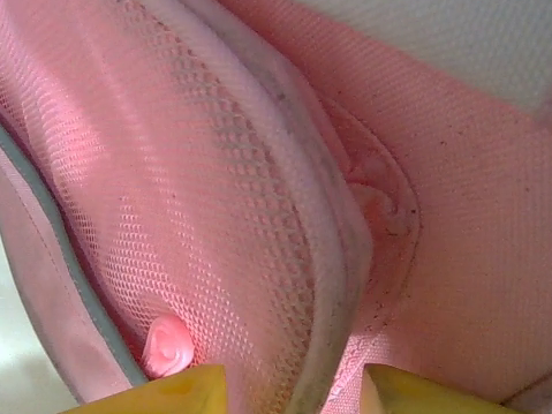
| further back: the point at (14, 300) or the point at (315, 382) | the point at (14, 300) |
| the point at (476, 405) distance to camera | 70 millimetres |
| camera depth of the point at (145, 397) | 75 millimetres |
